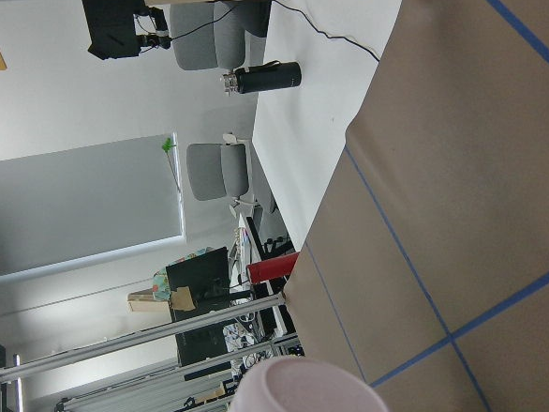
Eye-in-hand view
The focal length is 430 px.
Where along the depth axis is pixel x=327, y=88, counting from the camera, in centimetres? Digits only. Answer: 111.2
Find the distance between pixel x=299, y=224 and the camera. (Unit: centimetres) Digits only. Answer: 151.6
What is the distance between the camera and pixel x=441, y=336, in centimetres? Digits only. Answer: 70.0
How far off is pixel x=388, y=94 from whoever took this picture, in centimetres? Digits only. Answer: 69.4
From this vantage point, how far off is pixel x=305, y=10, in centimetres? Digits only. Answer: 113.1
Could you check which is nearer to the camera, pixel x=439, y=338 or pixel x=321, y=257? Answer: pixel x=439, y=338
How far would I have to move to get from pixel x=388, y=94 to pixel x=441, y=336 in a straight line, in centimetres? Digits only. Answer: 39.7
